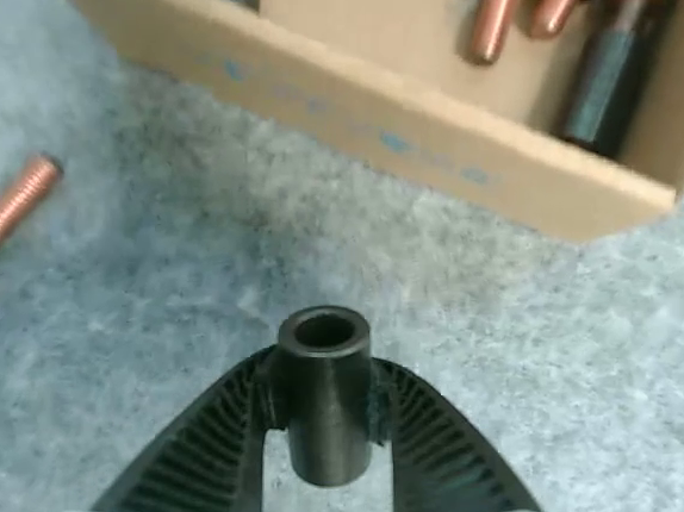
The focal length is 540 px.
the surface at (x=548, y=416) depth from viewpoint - 153 millimetres.
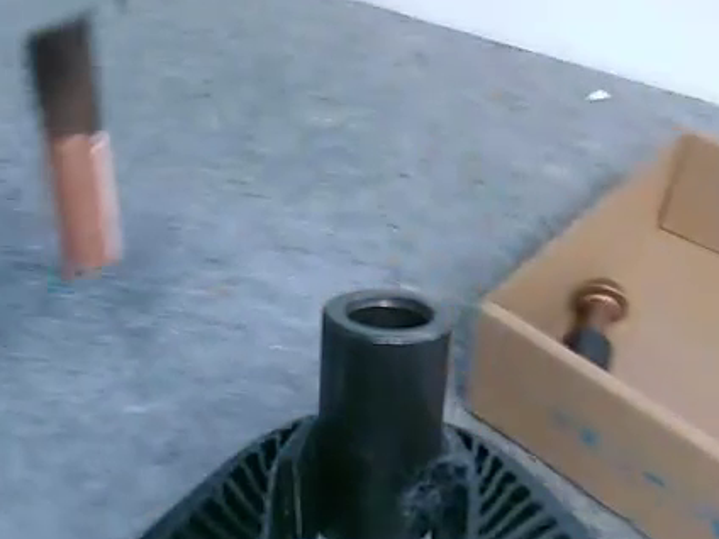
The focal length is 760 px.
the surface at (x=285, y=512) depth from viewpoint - 108 millimetres.
